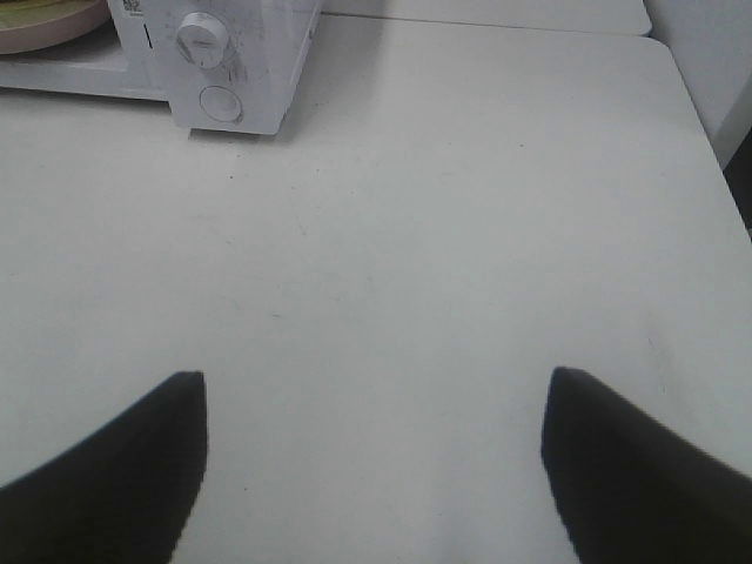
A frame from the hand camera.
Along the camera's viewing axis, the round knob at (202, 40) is 439 millimetres out.
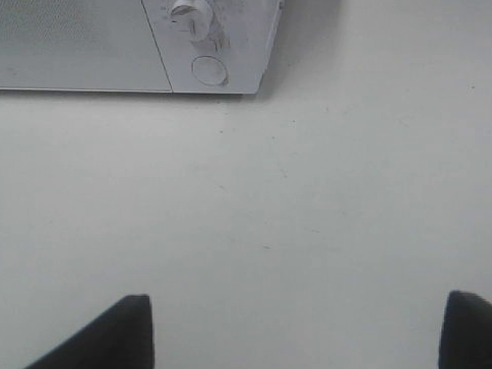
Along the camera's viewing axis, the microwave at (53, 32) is 498 millimetres out.
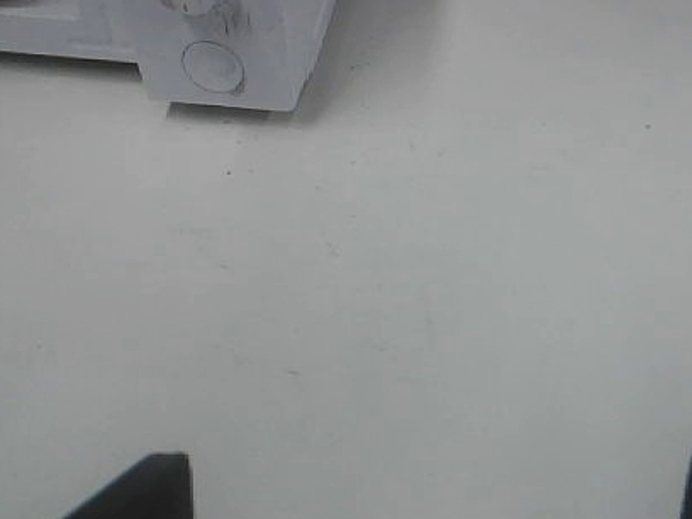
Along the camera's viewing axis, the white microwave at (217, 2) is 467 millimetres out.
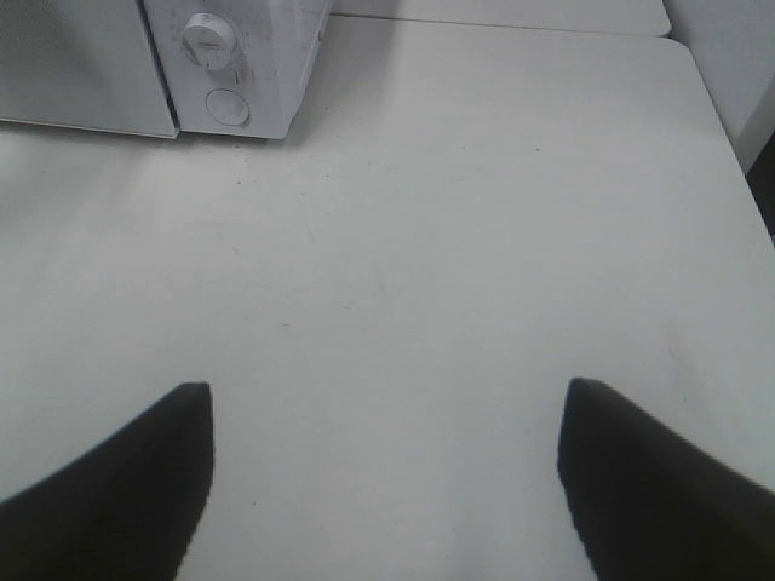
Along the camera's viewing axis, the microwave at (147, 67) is 480 millimetres out.
